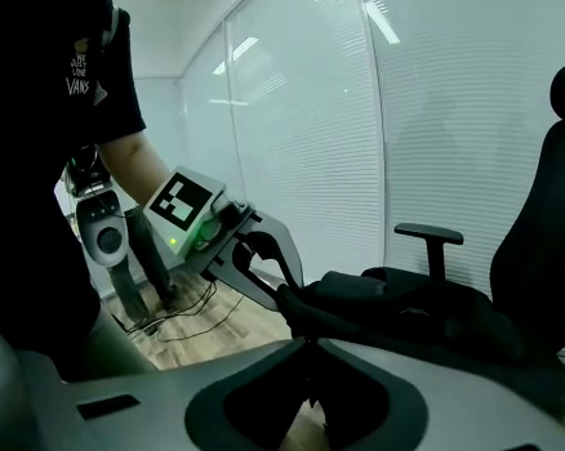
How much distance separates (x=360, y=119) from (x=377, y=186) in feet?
1.138

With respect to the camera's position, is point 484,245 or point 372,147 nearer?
point 484,245

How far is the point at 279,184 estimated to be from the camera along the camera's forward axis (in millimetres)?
1388

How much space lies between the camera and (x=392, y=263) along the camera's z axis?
36.27 inches

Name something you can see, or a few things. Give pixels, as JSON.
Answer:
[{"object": "bag", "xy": [412, 304]}, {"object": "shirt", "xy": [87, 80]}]

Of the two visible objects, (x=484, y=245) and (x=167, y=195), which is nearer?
(x=167, y=195)

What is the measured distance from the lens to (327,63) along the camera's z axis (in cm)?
88.3

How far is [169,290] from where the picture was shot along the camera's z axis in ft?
5.718

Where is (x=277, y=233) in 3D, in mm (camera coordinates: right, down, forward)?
(-5, 10, 227)

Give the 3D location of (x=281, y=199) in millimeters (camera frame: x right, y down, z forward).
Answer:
(-6, -191, 1406)

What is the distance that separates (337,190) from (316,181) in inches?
5.88

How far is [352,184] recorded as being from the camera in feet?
3.233

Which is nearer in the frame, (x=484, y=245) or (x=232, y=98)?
(x=484, y=245)

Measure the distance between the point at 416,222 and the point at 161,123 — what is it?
2838 millimetres

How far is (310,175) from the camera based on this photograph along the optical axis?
3.842 feet

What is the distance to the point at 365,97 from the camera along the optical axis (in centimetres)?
80.5

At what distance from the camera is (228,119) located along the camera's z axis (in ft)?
5.319

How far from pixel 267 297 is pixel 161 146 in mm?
2714
